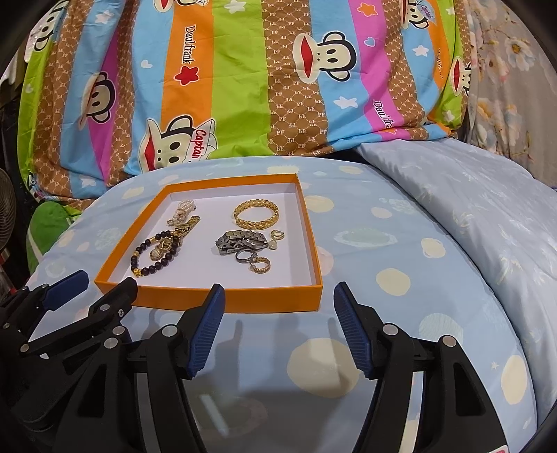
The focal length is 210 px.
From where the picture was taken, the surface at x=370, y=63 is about 0.455 meters away.
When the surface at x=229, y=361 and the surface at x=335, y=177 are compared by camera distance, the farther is the surface at x=335, y=177.
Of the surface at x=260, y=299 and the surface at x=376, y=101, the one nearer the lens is the surface at x=260, y=299.
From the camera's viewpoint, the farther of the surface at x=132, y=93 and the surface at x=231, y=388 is the surface at x=132, y=93.
